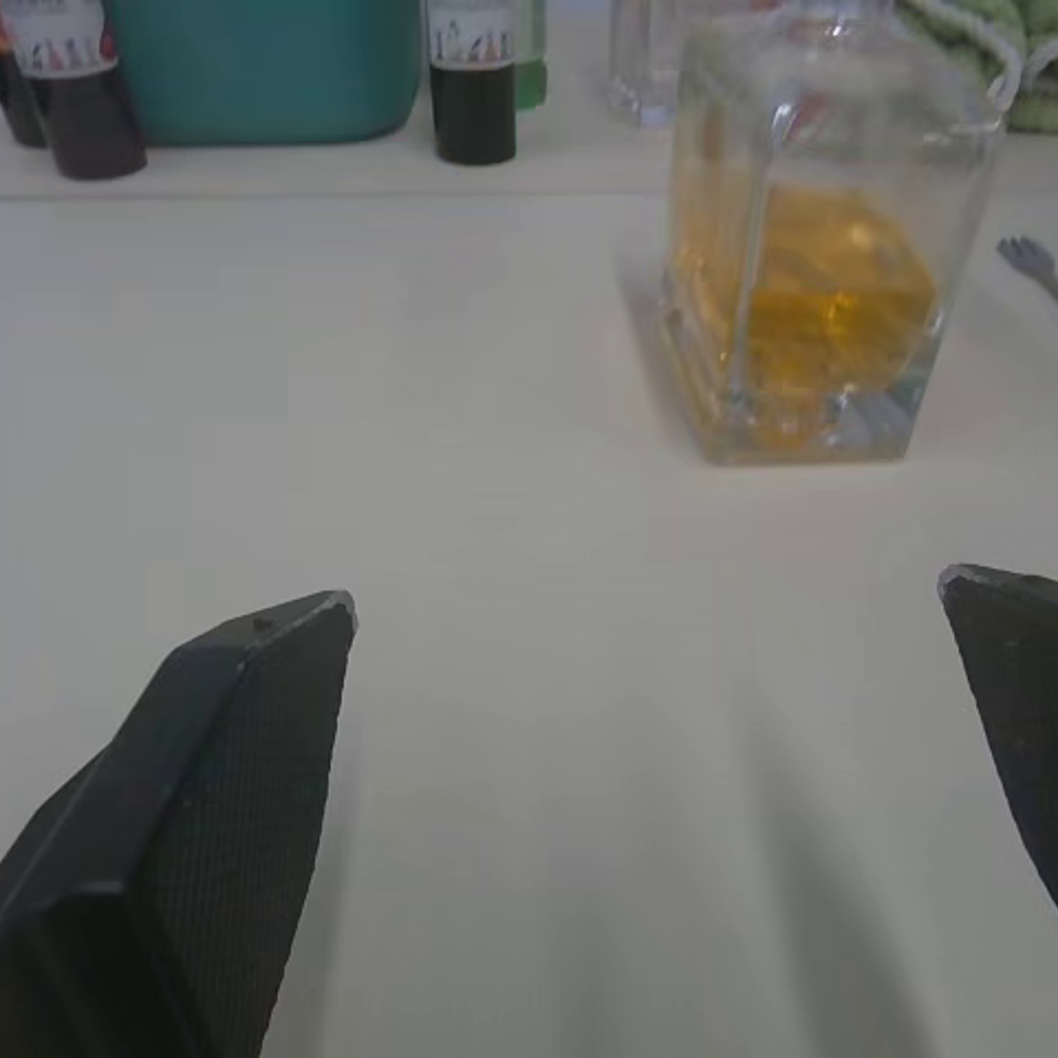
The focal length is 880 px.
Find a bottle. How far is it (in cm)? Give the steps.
Pixel: (65, 45)
Endpoints: (36, 96), (116, 72)
Span in the image = √((116 - 36)² + (96 - 72)²) = 84 px
Real span ≈ 3.3 cm
Depth = focal length · real span / span in the image = 880 · 3.3 / 84 = 34.6 cm
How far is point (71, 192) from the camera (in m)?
0.361
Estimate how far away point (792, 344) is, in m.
0.207
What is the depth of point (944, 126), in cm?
18.0
